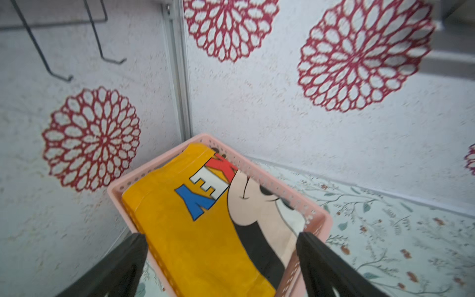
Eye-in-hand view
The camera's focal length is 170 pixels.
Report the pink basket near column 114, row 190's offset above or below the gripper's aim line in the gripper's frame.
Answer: Down: 0.125 m
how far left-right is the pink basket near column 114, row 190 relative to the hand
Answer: Left: 0.211 m
